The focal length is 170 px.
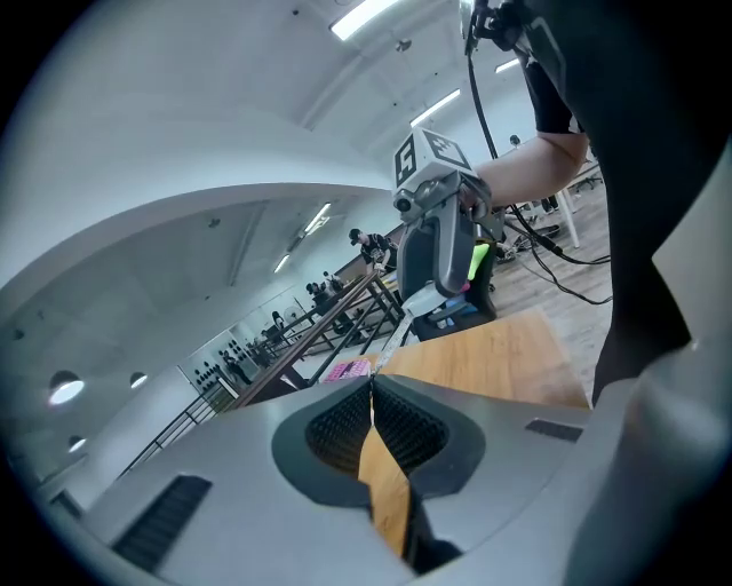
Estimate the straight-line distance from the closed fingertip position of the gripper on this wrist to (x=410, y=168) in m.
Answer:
0.208

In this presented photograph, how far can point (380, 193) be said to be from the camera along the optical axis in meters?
3.348

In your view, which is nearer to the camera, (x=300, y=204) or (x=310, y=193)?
(x=310, y=193)

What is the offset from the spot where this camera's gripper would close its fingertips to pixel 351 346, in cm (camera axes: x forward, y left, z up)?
(273.5, 27.7, -87.7)

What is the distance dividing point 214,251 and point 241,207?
124.0 centimetres

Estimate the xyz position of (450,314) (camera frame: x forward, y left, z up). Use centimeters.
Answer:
(90.5, -46.0, -12.7)

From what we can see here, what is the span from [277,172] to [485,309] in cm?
202.8

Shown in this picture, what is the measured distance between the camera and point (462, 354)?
0.476 metres

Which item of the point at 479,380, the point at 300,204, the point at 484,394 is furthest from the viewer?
the point at 300,204

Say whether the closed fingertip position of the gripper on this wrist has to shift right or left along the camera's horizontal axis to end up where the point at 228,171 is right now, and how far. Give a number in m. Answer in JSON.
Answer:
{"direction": "left", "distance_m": 1.035}

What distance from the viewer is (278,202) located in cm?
323.0

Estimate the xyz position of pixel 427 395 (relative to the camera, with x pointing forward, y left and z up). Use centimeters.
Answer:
(7.3, -2.9, -5.0)

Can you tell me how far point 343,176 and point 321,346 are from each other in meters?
2.884

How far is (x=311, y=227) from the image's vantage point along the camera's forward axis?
14.745 ft

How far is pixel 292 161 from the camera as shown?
150.0 centimetres

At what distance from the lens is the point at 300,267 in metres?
5.259

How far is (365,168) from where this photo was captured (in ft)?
9.808

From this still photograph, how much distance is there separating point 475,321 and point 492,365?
782mm

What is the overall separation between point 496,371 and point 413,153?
48.2 centimetres

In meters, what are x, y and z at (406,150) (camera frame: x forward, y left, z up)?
(0.172, -0.047, 0.170)

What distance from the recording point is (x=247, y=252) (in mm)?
3967

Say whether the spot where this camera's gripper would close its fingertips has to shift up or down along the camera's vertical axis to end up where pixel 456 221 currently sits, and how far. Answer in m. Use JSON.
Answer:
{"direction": "up", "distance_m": 0.117}

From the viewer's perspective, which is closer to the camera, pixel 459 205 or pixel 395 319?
pixel 459 205

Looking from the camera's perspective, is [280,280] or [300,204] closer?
[300,204]

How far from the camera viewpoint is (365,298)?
2.088 meters

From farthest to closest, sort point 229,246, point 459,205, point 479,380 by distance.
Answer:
point 229,246 → point 479,380 → point 459,205

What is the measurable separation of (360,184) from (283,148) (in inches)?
50.44
